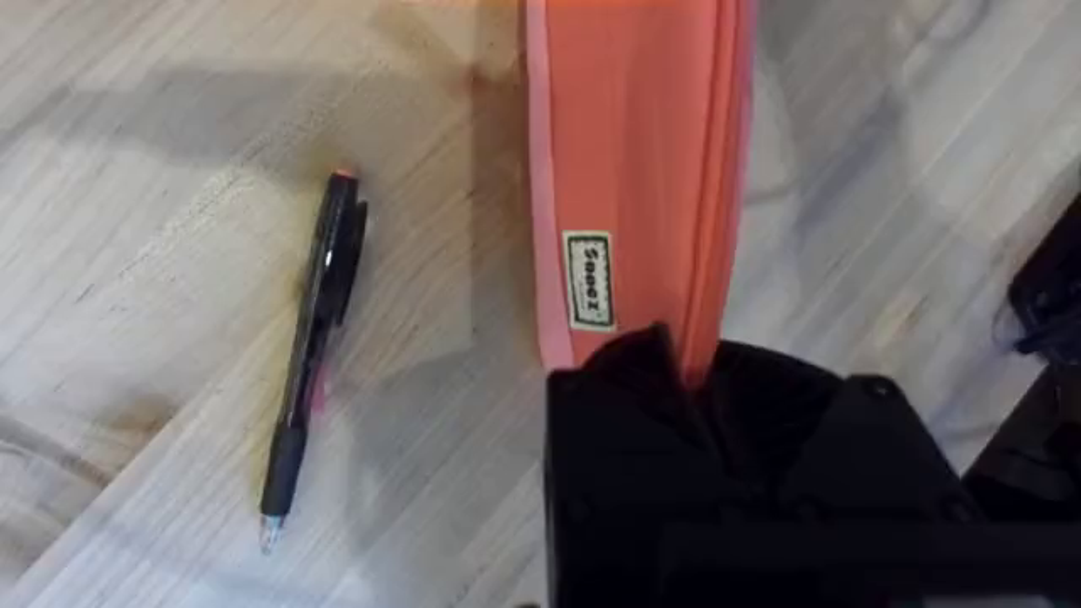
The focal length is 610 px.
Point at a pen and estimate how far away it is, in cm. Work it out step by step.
Position in the image: (311, 358)
Endpoints: (274, 541), (352, 176)
Size in the image = sqrt((352 - 274)^2 + (541 - 176)^2) = 373 px
True size ≈ 14.2 cm
Depth = focal length * true size / size in the image = 610 * 14.2 / 373 = 23.2 cm
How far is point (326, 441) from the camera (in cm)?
24.0
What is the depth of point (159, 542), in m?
0.223
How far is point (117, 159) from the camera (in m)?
0.204
